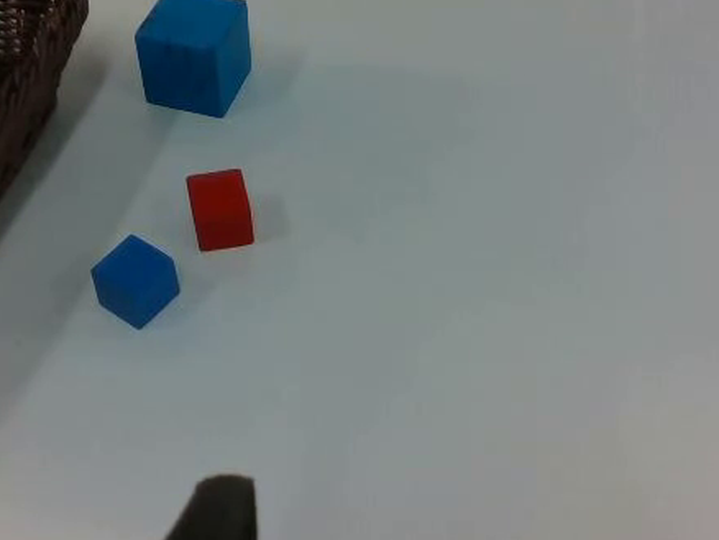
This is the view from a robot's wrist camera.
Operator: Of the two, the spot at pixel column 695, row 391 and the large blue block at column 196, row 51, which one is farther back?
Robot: The large blue block at column 196, row 51
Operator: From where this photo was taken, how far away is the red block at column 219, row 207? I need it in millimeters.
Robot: 502 millimeters
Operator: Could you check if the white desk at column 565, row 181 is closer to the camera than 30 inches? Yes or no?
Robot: Yes
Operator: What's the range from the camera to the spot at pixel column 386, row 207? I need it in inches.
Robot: 21 inches
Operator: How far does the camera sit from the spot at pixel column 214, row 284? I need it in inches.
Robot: 20 inches
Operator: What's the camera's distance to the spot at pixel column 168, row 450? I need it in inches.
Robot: 17 inches
